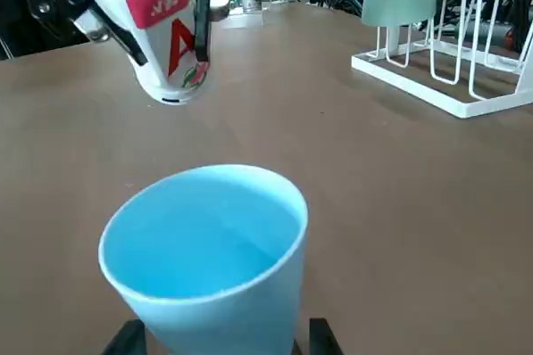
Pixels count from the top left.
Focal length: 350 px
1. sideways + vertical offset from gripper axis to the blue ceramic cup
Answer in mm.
14 millimetres left, then 30 millimetres up
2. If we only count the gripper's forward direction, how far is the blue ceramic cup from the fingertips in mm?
18 millimetres
